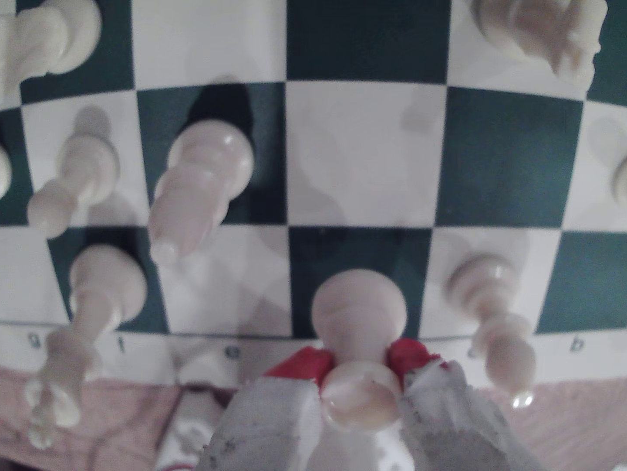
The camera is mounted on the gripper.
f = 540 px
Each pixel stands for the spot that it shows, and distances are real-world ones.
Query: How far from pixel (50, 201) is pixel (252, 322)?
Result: 6.8 cm
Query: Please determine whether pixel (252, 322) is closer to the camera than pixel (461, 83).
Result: no
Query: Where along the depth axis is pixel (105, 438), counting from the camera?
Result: 17.7 cm
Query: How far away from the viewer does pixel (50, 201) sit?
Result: 10.2 cm
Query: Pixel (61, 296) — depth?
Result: 14.6 cm
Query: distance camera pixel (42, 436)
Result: 9.3 cm
